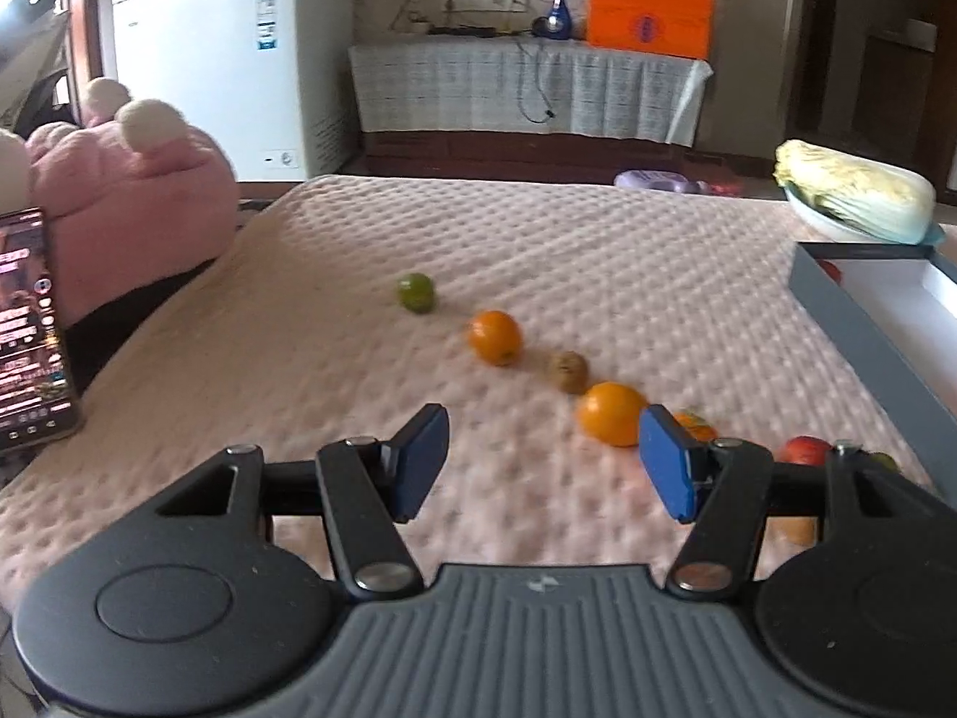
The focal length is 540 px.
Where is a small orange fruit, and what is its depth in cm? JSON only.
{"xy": [608, 412], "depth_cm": 26.5}
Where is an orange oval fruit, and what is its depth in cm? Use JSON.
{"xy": [496, 337], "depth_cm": 32.1}
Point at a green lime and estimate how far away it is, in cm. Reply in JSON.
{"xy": [415, 288], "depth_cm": 36.5}
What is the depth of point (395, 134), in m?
1.835
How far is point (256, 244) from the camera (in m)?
0.443
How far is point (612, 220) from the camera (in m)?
0.526
